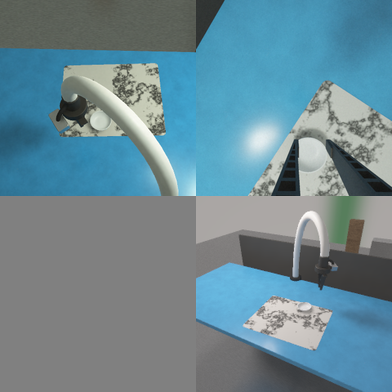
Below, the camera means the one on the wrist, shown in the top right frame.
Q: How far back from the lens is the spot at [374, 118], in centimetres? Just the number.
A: 24.7
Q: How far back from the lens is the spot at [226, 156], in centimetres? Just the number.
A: 26.3
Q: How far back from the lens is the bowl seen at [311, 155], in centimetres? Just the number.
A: 25.5
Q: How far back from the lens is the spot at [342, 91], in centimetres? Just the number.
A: 24.0
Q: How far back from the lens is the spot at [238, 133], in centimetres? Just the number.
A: 25.5
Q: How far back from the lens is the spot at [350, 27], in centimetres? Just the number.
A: 22.5
